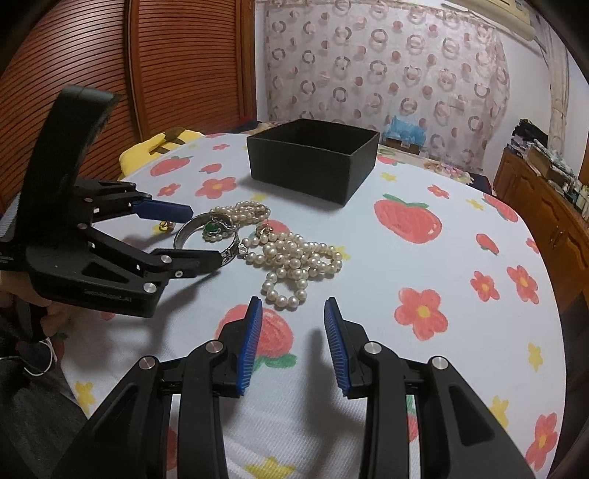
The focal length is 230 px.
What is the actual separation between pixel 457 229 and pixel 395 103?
6.512ft

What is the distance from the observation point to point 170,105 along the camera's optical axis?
0.771 meters

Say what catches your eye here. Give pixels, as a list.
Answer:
- gold ring (165,226)
- pearl necklace (294,258)

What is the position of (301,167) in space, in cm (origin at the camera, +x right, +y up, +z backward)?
(0.9, 8.6, -23.0)

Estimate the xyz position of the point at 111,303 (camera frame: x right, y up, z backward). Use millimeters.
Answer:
(-95, -29, -88)

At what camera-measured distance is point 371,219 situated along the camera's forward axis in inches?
8.57

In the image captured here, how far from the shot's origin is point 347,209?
228 mm

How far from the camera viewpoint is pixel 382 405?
0.051 metres

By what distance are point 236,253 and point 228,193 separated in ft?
0.344

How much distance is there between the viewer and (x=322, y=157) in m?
0.209

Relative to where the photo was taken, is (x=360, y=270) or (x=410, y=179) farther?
(x=410, y=179)

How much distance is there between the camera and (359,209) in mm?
229

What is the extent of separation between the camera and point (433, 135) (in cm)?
156.0

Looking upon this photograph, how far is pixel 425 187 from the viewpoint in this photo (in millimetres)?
272

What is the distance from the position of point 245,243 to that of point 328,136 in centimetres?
22.5

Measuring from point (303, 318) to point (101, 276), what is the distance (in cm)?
12.3

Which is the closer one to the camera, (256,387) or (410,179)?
(256,387)

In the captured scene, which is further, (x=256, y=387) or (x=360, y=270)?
(x=360, y=270)
